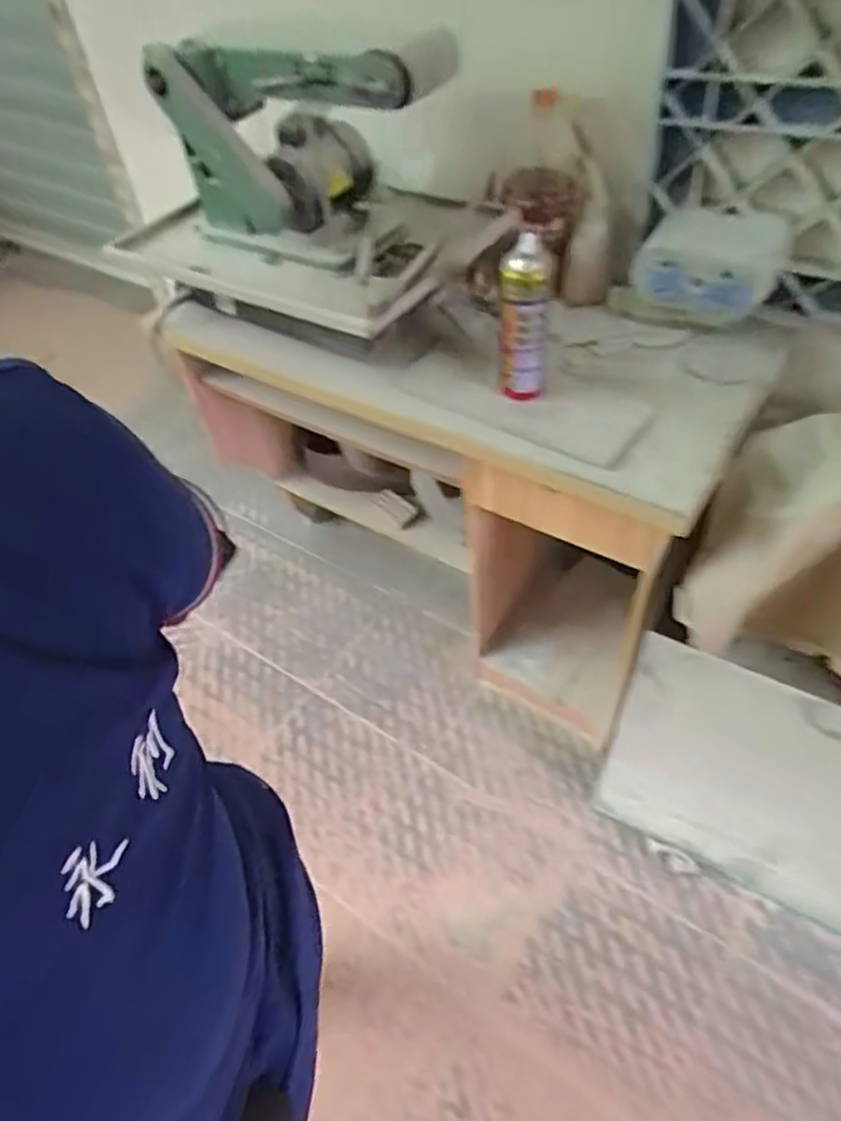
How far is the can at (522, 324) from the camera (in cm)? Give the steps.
Opposite edges: (525, 227), (525, 401)
True size: about 23.2 cm
Size in pixels = 401 - 227 = 174 px
Focal length: about 710 px
Depth = focal length * true size / size in pixels = 710 * 23.2 / 174 = 94.7 cm
